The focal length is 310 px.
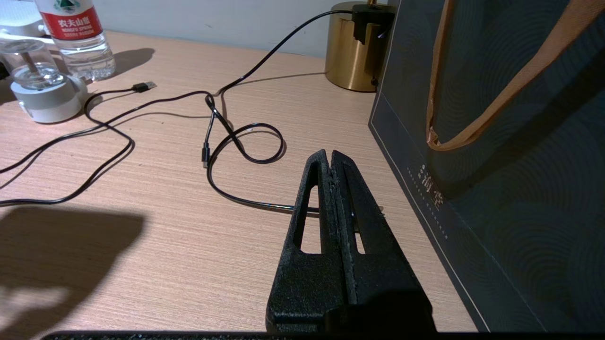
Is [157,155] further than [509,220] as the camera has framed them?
Yes

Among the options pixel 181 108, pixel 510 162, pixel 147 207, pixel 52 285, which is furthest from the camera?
pixel 181 108

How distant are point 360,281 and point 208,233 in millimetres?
238

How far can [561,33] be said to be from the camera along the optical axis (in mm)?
126

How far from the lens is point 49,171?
32.9 cm

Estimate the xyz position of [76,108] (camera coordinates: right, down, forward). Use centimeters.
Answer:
(-30.0, -8.3, 40.2)

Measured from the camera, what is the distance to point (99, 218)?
11.37 inches

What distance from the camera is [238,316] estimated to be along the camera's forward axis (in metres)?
0.236

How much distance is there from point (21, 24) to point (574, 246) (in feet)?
2.468

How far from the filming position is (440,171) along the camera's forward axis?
27.0 centimetres

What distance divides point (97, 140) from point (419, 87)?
0.374 metres

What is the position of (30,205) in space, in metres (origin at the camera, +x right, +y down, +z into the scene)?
(-0.266, 0.034, 0.296)

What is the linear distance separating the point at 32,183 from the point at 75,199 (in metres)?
0.057

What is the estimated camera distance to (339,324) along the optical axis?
2.54 inches

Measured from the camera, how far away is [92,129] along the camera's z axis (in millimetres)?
383

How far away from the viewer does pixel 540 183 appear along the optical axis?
175 millimetres

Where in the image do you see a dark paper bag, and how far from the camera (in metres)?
(496, 165), 0.206 metres

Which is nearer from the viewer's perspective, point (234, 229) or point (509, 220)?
point (509, 220)
